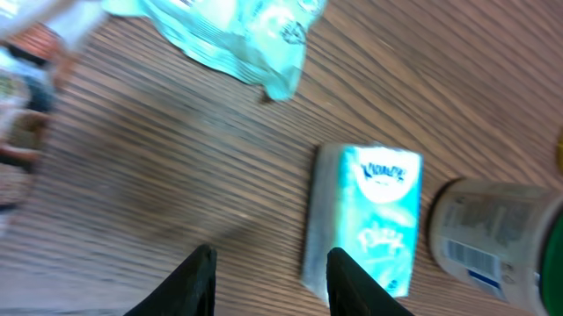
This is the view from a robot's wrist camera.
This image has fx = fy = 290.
Would the horizontal pixel coordinate of the centre be smaller than that of the barcode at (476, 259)?

Yes.

In a horizontally flipped copy of this photo, which side would the mint packet at (241, 36) be on compared with the Kleenex tissue pack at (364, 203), right or left?

Right.

If the robot pushed the barcode sideways toward the mint packet at (241, 36), would it push to the left or right, as seen by the camera?

Left.

Scanning this photo from top to bottom, which do you reach first, the barcode or the Kleenex tissue pack?

The Kleenex tissue pack.

